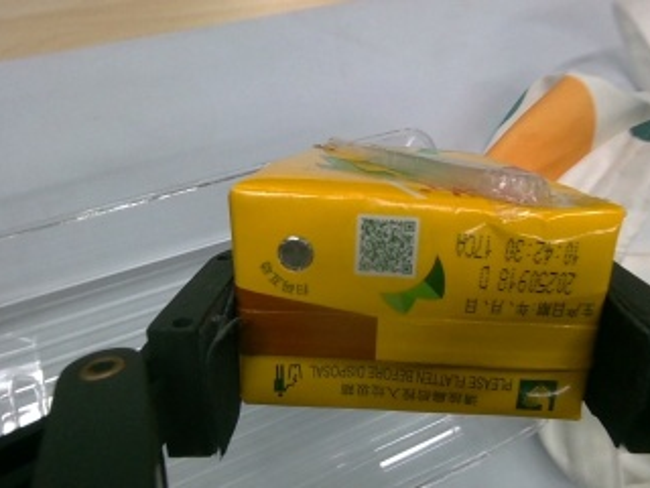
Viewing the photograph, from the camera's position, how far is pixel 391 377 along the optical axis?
0.080 m

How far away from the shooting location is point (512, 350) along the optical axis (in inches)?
3.00

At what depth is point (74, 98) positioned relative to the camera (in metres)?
0.302

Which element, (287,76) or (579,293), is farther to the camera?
(287,76)

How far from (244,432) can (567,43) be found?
39.7cm

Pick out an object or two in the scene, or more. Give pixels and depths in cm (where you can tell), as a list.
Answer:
- yellow drink carton [419,285]: 7.4 cm
- clear plastic box [55,336]

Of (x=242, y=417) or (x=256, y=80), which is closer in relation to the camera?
(x=242, y=417)

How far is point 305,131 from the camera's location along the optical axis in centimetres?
31.1

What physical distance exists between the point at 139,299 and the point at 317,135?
0.513 feet

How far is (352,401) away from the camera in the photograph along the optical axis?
8.3 centimetres

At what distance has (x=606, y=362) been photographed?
2.90 inches

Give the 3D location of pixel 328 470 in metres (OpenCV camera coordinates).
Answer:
(0.002, 0.126, 0.245)

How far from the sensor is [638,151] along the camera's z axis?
239 mm

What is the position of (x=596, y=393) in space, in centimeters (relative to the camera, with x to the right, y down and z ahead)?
(5.0, 2.8, 7.7)

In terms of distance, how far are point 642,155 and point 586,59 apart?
0.178m

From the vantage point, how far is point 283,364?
8.2 centimetres

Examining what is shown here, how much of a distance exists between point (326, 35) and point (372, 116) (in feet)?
0.256

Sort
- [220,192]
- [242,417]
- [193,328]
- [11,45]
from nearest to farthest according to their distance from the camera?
1. [193,328]
2. [242,417]
3. [220,192]
4. [11,45]
